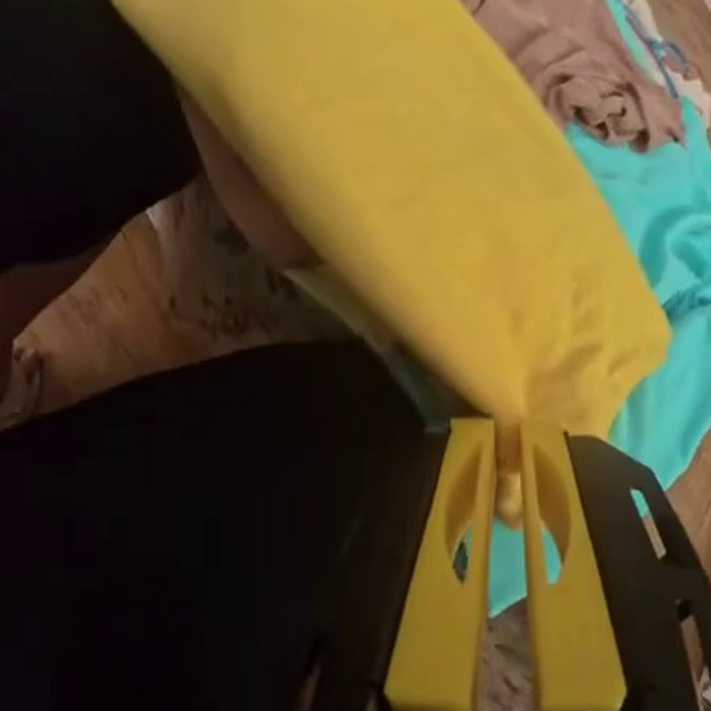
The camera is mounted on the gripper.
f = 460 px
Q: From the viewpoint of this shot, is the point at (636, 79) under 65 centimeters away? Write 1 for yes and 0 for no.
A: 1
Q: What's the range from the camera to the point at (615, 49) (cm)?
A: 44.5
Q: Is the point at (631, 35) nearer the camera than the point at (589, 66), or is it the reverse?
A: point at (589, 66)
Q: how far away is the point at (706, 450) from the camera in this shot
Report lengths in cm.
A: 35.5
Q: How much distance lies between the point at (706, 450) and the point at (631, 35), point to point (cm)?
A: 57.7
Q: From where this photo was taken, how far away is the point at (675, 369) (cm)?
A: 30.3
